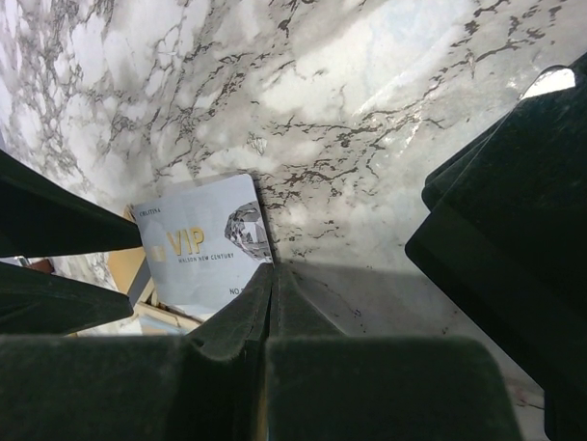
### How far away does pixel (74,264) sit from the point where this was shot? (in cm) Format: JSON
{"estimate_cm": 42.3}

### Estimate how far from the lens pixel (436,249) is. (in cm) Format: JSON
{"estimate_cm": 9.5}

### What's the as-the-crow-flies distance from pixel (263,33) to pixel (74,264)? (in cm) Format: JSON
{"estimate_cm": 39.3}

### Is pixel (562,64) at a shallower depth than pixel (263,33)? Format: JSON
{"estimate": true}

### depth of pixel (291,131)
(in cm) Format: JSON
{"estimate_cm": 13.2}

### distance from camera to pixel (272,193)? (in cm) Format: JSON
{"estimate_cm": 14.7}

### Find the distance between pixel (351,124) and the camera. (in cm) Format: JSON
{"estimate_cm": 11.4}

